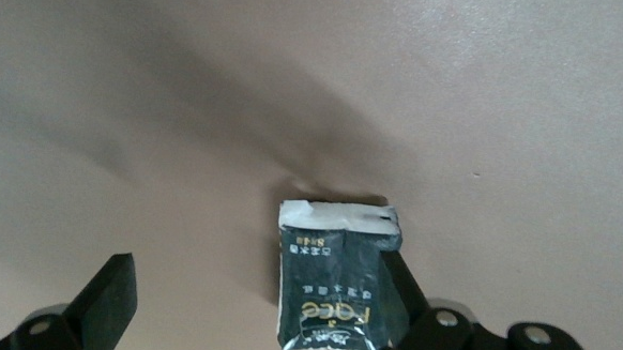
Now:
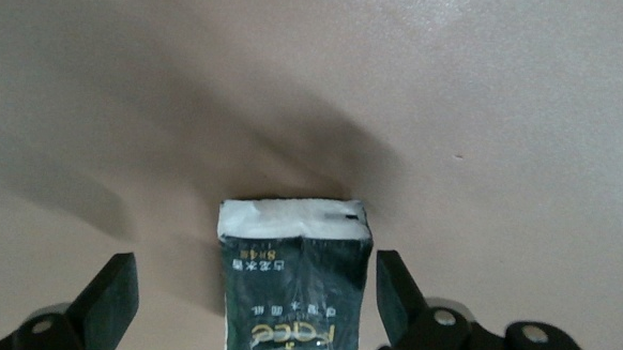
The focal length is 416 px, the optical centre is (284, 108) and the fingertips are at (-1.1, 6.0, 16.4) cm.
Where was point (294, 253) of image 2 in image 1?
[339, 243]
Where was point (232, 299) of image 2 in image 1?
[288, 278]
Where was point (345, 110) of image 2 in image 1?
[381, 131]
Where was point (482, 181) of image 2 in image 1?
[497, 196]
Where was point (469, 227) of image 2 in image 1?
[486, 235]
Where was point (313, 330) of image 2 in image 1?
[351, 310]
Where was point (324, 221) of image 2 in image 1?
[363, 219]
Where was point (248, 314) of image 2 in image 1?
[300, 291]
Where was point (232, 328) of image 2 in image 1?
[286, 303]
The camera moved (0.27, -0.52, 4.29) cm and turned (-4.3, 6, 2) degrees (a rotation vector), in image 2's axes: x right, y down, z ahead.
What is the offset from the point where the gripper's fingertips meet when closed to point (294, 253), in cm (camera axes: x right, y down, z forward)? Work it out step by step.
Match in image 1: (339, 243)
Lens distortion: small
Corrected for the turn = (339, 243) rotated by (4.3, -6, -2) degrees = (298, 207)
Disparity in y = 207 − 253 = -46 px
Pixels from centre = 207 − 108 = 99 px
Depth = (focal length × move down − pixels from centre × move ahead) ÷ disparity = (416 × (-0.52) − 99 × 4.29) ÷ (-46) = (-216.32 − 424.71) ÷ (-46) = -641.03 ÷ (-46) = 13.9 cm
Right of the camera = (x − centre x) × depth ÷ focal length = (294 − 284) × 13.9 ÷ 416 = 0.3 cm
Down from the camera = (y − centre y) × depth ÷ focal length = (253 − 108) × 13.9 ÷ 416 = 4.8 cm
Offset = (right, down, depth) − fingertips = (0.3, 4.8, 13.9) − (-1.1, 6.0, 16.4) = (1.4, -1.2, -2.5) cm
Between the fingers? maybe
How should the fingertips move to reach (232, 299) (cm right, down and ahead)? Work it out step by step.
Match in image 1: (288, 278)
Lens distortion: small
Corrected for the turn = (288, 278) rotated by (4.3, -6, -2) degrees = (250, 244)
Disparity in y = 244 − 299 = -55 px
Pixels from centre = 244 − 108 = 136 px
Depth = (focal length × move down − pixels from centre × move ahead) ÷ disparity = (416 × (-0.52) − 136 × 4.29) ÷ (-55) = (-216.32 − 583.44) ÷ (-55) = -799.76 ÷ (-55) = 14.5 cm
Right of the camera = (x − centre x) × depth ÷ focal length = (232 − 284) × 14.5 ÷ 416 = -1.8 cm
Down from the camera = (y − centre y) × depth ÷ focal length = (299 − 108) × 14.5 ÷ 416 = 6.7 cm
Offset = (right, down, depth) − fingertips = (-1.8, 6.7, 14.5) − (-1.1, 6.0, 16.4) = (-0.7, 0.7, -1.9) cm
Between the fingers? yes
